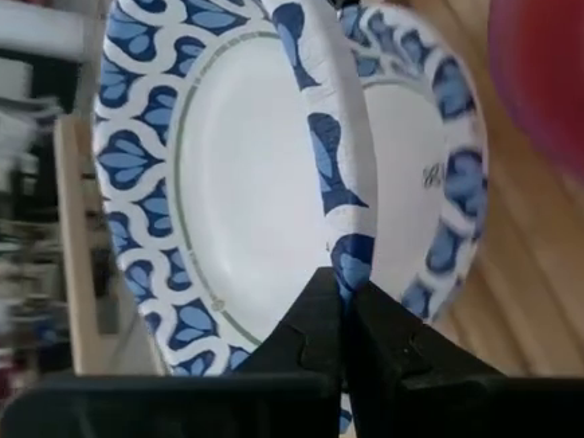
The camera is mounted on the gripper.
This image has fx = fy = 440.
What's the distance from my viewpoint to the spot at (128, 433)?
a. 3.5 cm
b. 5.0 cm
a
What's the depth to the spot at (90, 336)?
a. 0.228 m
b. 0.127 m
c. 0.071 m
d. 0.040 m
a
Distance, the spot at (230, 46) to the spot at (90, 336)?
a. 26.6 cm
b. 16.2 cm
b
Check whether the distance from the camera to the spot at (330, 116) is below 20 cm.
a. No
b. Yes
b
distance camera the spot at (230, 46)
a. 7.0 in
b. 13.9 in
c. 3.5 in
a
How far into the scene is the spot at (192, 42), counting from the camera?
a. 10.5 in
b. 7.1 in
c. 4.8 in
b
